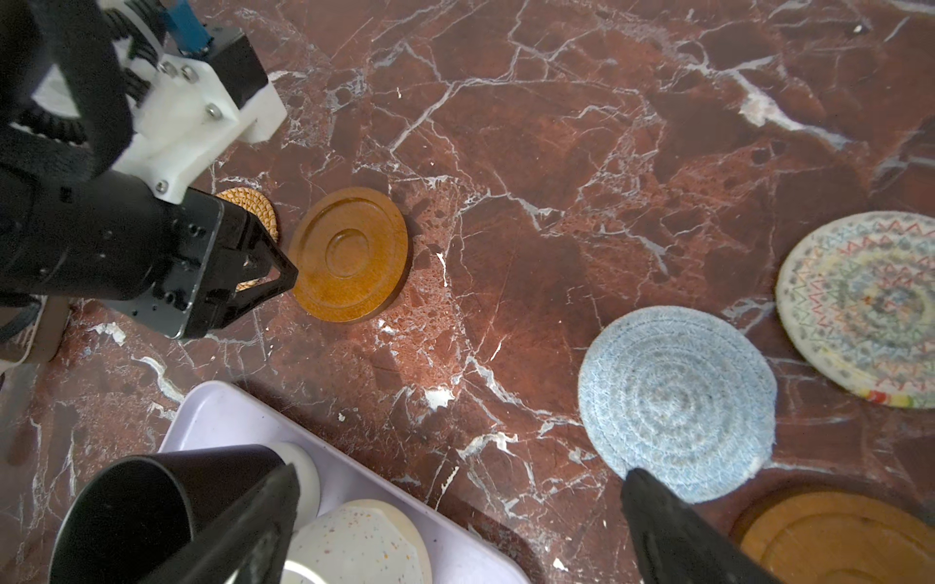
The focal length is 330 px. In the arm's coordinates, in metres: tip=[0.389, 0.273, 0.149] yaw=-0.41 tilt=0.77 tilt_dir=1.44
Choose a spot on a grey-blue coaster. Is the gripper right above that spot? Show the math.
Grey-blue coaster: at (678, 399)
Where the gripper would land: (503, 428)
Error right in the image: about 0.106 m
Error up in the image: about 0.018 m
Image right, in the arm's axes = (cos(yaw), sin(yaw)) = (cos(-0.41), sin(-0.41)) = (0.917, -0.399)
Image up, in the arm's axes = (-sin(yaw), cos(yaw)) = (0.399, 0.917)
Move = error right * image right + error up * image up = 0.106 * (0.917, -0.399) + 0.018 * (0.399, 0.917) = (0.104, -0.026) m
Goal = tip + move = (0.389, 0.273) + (0.104, -0.026) = (0.493, 0.247) m
Length of the move = sqrt(0.104^2 + (-0.026)^2) = 0.107 m
Lined up (within 0.02 m)? 0.107 >= 0.02, so no
